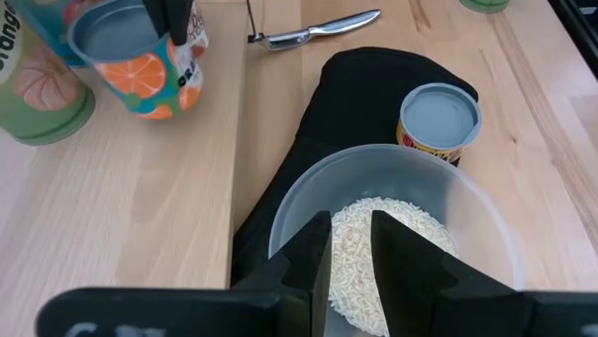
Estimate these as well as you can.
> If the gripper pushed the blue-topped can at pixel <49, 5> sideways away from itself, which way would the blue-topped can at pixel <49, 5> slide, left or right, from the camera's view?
left
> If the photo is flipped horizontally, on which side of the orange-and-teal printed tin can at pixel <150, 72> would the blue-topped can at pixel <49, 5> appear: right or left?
right
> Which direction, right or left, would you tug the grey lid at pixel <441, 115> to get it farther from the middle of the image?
right
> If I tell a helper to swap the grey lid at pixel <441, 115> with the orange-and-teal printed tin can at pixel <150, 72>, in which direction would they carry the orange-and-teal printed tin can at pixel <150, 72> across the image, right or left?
right
